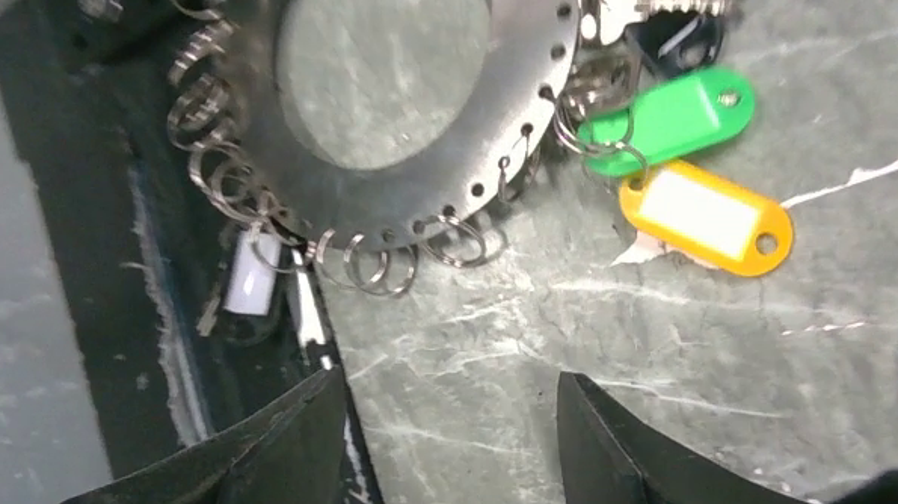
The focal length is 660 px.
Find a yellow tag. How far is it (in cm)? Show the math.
Position in the image: (688, 208)
Endpoints: (624, 182), (788, 252)
Size in the image = sqrt((788 - 624)**2 + (252 - 182)**2) = 178 px
Actual size ~ 4.8 cm
Distance from the camera = focal length * actual size / size in the image = 660 * 4.8 / 178 = 17.8 cm
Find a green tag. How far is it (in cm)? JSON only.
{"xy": [693, 110], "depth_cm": 17.8}
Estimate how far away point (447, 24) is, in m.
0.213
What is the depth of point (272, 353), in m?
0.241
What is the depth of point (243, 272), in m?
0.229
